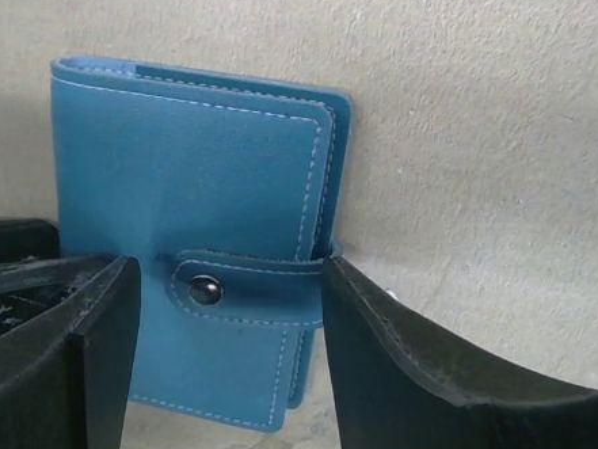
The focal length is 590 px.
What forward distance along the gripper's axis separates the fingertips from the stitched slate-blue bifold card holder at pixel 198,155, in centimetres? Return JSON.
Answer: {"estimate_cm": 2.1}
